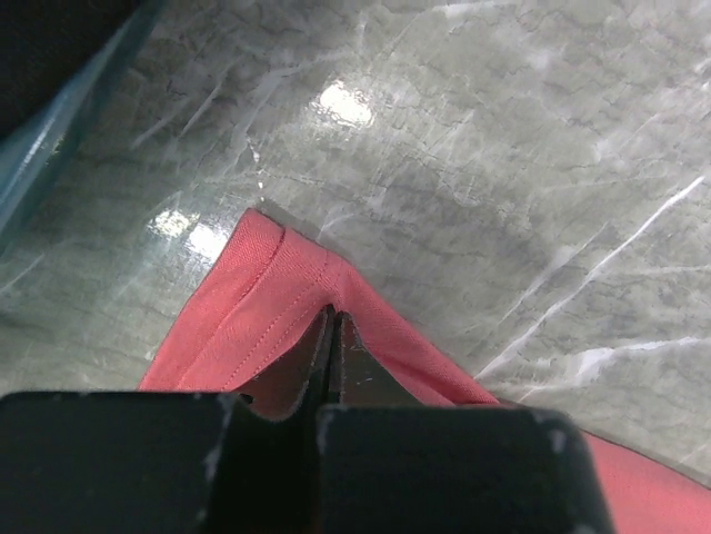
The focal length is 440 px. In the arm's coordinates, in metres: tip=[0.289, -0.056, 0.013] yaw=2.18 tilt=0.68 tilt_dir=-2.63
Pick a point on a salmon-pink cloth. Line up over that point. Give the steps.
Salmon-pink cloth: at (270, 280)
Where the gripper would land: (336, 316)
Gap right in the picture ~ -0.022 m
Gap up in the picture ~ 0.013 m
Picture right, in the arm's axes = (cos(yaw), sin(yaw)) = (cos(2.18), sin(2.18)) = (-0.572, 0.820)
Picture up, in the arm's axes = (-sin(yaw), cos(yaw)) = (-0.820, -0.572)
Move = gap right * picture right + gap up * picture up = -0.022 * (-0.572, 0.820) + 0.013 * (-0.820, -0.572) = (0.002, -0.025) m
Goal = tip + move = (0.289, -0.056) + (0.002, -0.025) = (0.291, -0.081) m
Distance to move = sqrt(0.002**2 + (-0.025)**2) = 0.025 m
Lined up before moving (within 0.02 m)? 0.025 >= 0.02, so no
